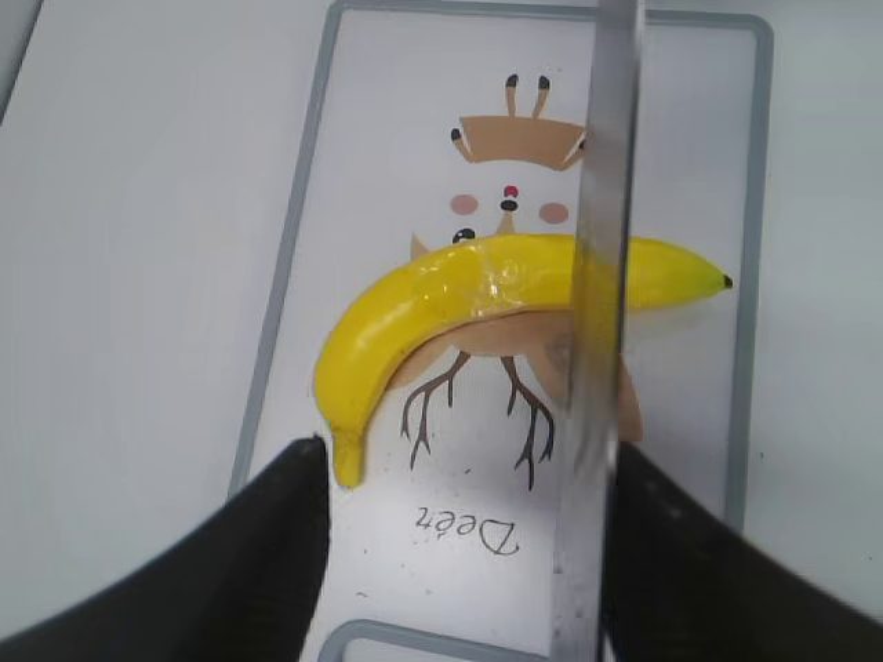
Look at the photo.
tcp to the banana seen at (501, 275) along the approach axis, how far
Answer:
17.1 cm.
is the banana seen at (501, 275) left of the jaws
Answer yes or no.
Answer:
No.
